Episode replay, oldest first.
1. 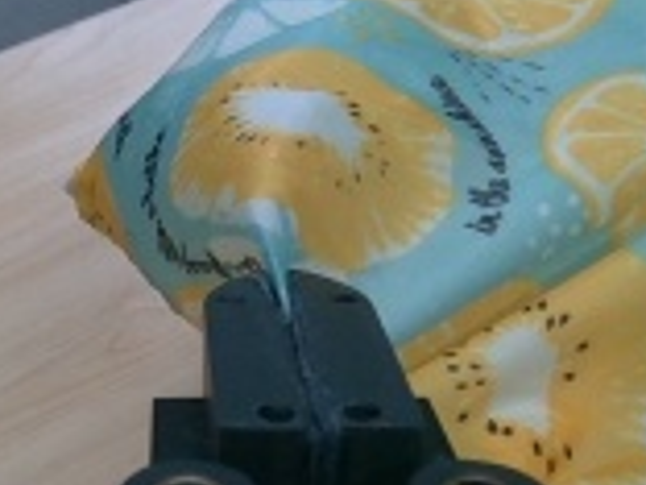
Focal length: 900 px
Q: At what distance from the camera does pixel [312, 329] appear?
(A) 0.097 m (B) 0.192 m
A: (A) 0.097 m
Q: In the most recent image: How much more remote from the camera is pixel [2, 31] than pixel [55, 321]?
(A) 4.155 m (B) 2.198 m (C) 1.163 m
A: (C) 1.163 m
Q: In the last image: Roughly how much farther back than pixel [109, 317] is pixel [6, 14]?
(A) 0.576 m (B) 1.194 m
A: (B) 1.194 m
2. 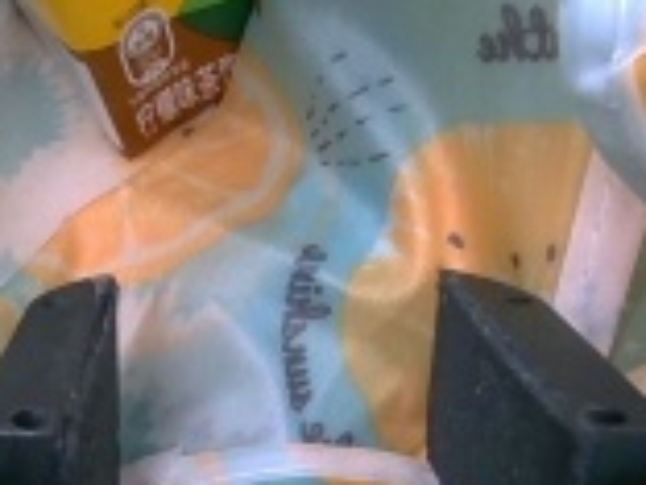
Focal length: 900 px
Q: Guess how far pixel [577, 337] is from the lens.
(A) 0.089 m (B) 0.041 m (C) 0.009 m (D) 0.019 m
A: (A) 0.089 m
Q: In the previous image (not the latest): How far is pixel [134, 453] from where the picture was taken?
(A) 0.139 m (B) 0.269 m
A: (B) 0.269 m
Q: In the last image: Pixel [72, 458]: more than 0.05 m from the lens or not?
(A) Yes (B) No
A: (A) Yes
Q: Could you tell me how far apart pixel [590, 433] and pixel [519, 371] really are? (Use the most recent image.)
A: 0.011 m
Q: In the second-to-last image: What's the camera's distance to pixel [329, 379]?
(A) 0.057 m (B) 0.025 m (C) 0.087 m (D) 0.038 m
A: (C) 0.087 m
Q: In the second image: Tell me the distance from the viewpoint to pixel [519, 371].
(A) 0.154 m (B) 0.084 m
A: (B) 0.084 m
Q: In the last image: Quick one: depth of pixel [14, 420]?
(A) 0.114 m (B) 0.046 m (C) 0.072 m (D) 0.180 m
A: (C) 0.072 m
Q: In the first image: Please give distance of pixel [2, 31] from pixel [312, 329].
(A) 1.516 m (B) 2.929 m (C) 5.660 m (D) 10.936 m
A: (A) 1.516 m
